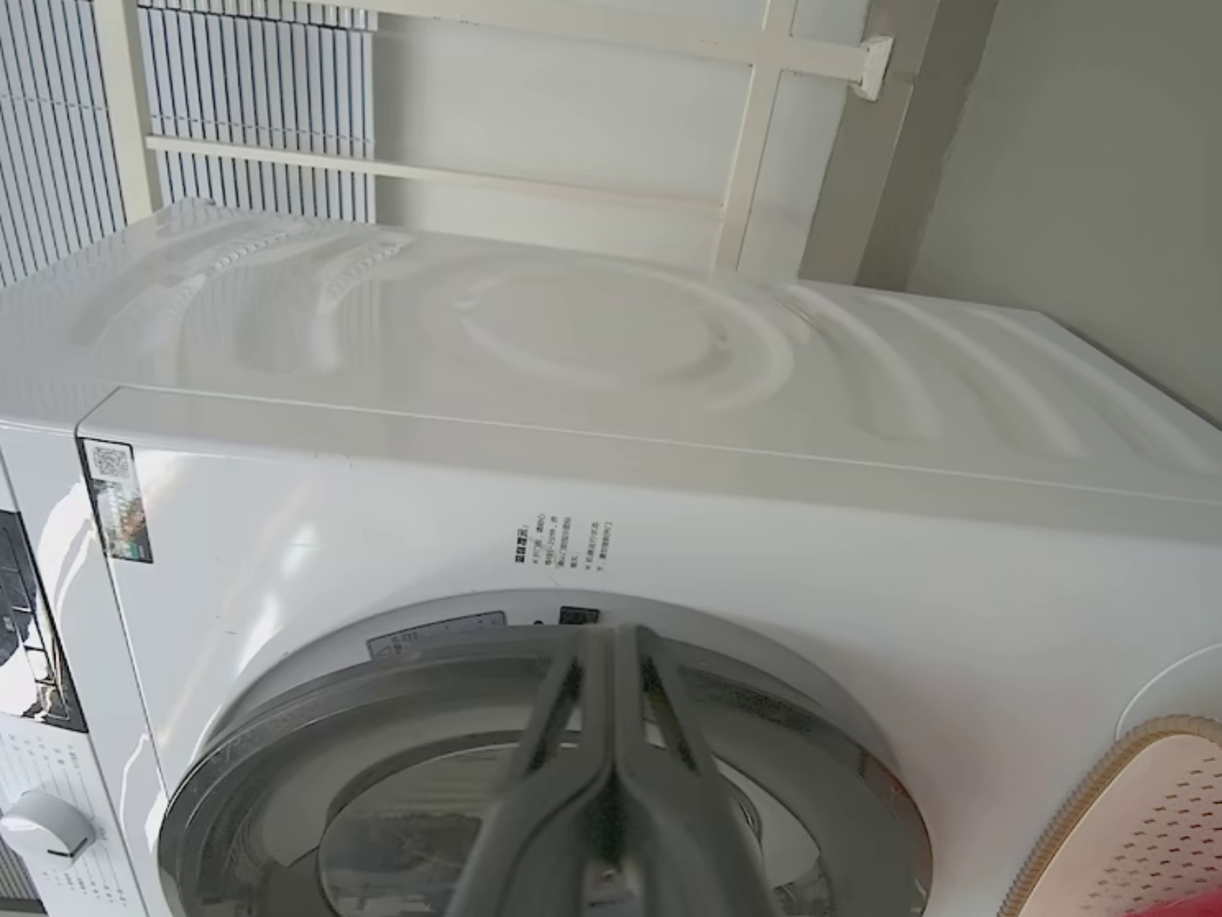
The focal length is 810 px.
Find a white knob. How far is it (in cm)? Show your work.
Location: (43, 829)
Edge pixels: (17, 801), (72, 857)
Span in pixels = √((72 − 17)² + (857 − 801)²) = 78 px
True span ≈ 4.9 cm
Depth = focal length × true span ÷ span in pixels = 810 × 4.9 ÷ 78 = 50.9 cm
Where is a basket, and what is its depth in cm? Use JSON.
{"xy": [1094, 870], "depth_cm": 49.5}
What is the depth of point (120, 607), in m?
0.408
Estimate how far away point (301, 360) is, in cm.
44.1
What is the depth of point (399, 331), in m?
0.490
